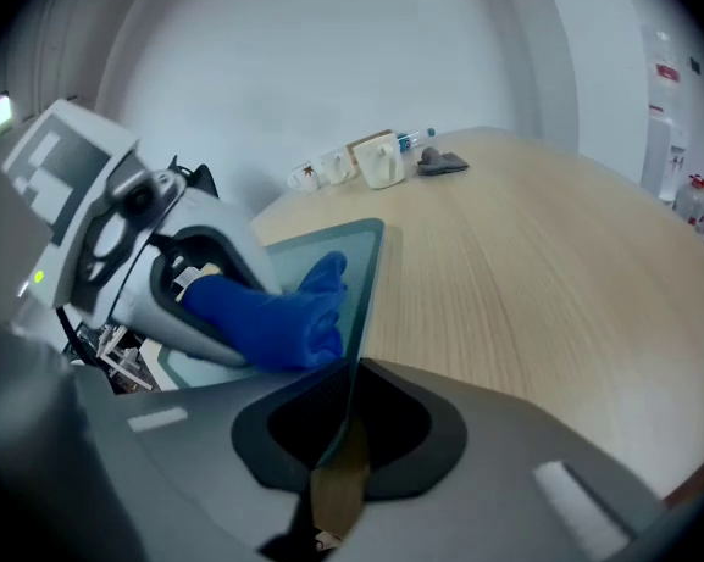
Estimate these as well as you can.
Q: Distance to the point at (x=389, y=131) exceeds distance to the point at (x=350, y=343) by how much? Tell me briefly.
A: Depth difference is 485 millimeters.
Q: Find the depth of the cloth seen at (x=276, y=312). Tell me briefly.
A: Close to 95 millimeters.
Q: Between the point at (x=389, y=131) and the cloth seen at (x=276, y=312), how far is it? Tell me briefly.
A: They're about 844 millimeters apart.
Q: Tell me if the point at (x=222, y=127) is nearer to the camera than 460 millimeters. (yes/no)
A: No.
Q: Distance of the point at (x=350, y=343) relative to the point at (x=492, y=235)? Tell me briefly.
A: Around 153 millimeters, point to point.
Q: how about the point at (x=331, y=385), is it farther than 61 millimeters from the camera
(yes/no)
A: Yes.
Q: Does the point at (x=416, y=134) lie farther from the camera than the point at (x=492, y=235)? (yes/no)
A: Yes.
